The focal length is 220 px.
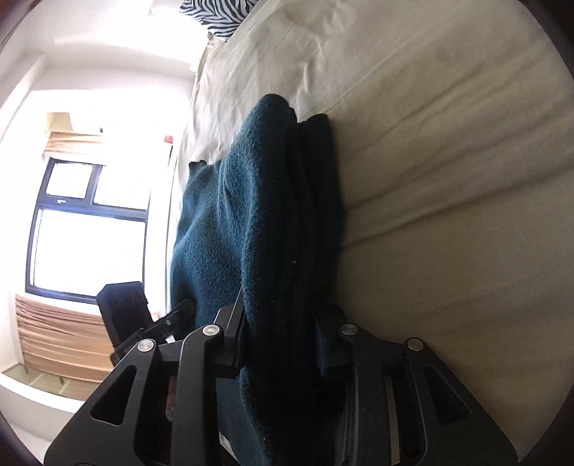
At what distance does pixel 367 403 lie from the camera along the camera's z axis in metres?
0.043

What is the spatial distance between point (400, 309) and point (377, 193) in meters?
0.049

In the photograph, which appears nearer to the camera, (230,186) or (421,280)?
(421,280)

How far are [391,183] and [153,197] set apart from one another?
2751 millimetres

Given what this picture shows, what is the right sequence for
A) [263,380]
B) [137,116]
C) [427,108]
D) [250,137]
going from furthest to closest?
[137,116]
[250,137]
[263,380]
[427,108]

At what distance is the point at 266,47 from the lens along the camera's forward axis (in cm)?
23.1

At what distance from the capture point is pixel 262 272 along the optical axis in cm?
9.2

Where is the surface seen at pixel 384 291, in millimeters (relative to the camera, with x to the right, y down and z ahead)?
(43, 25, 82)

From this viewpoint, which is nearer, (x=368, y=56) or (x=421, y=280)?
(x=421, y=280)

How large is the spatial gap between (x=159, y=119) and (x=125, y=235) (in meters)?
1.405

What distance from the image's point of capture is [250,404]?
0.087 meters

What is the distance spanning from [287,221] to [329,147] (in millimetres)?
49

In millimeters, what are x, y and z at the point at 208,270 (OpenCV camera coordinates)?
(-57, 32, 166)

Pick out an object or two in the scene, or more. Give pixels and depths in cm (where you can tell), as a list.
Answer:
- bright window (89,222)
- beige bed (448,179): 6.0 cm

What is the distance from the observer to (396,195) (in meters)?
0.078

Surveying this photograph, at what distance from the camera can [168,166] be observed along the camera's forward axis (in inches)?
87.76

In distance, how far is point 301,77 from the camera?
14.6cm

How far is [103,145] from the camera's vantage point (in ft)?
6.350
